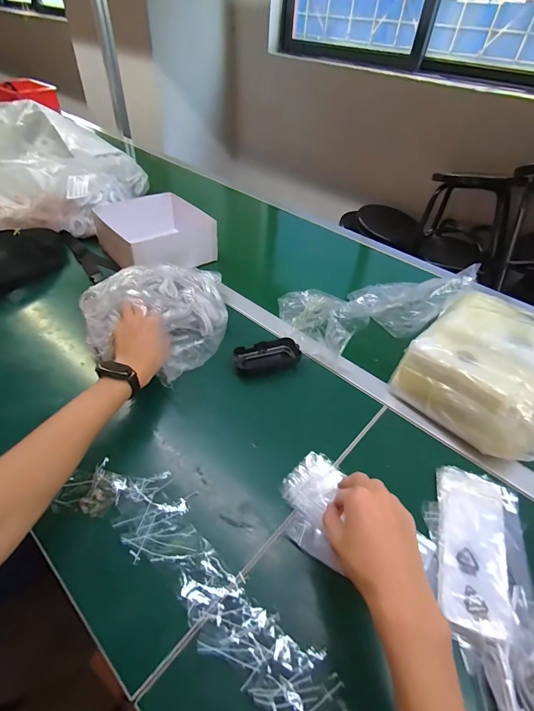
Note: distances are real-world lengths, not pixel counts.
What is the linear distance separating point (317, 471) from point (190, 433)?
0.675 ft

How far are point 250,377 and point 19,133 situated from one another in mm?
1166

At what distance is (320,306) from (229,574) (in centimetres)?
41.4

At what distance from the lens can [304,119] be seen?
2026mm

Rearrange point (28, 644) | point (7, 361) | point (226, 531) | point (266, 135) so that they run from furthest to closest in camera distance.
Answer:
point (266, 135) > point (28, 644) > point (7, 361) > point (226, 531)

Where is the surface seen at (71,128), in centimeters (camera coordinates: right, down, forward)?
(-59.8, -69.7, 107.8)

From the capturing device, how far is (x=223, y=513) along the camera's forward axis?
0.418 metres

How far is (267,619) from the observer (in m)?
0.346

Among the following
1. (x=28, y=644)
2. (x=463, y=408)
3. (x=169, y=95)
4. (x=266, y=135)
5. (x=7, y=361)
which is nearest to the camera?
(x=463, y=408)

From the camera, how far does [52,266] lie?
0.754 metres

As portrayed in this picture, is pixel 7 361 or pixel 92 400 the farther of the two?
pixel 7 361

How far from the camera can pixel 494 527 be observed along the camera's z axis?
0.409 m

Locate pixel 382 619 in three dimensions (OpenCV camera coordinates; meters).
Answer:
(0.090, 0.206, 0.274)

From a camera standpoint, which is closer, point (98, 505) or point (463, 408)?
point (98, 505)

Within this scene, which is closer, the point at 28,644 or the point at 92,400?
the point at 92,400

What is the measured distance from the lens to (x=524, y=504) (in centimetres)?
44.7

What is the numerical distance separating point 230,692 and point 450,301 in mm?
588

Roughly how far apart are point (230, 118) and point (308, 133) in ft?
1.550

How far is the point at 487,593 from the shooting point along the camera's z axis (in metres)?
0.360

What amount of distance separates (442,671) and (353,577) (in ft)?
0.265

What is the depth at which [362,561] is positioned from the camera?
11.91 inches

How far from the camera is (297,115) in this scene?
2.019 m

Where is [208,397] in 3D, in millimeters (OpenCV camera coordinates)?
(-93, 68, 564)
